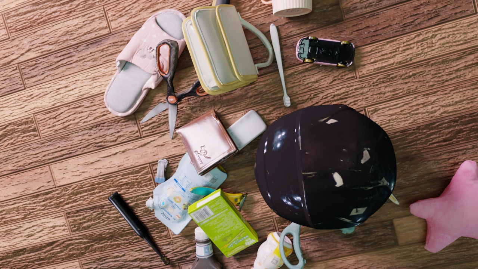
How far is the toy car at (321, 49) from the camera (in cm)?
71.1
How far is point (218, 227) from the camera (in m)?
0.742
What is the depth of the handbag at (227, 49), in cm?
68.4
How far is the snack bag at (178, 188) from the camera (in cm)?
77.9
